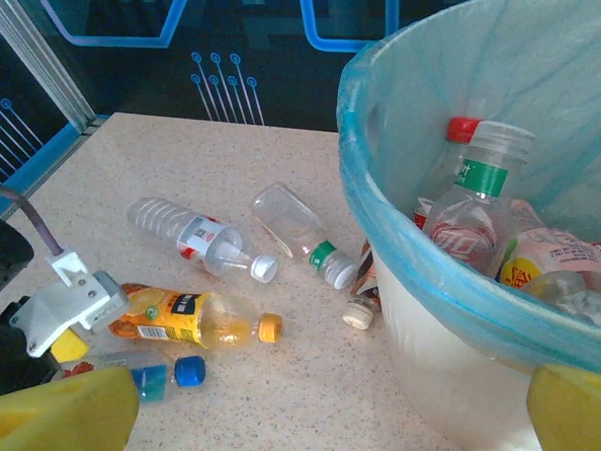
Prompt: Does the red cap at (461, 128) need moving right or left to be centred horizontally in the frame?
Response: left

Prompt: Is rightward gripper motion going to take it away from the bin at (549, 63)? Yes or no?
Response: no

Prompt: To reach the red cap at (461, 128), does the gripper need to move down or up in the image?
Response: up

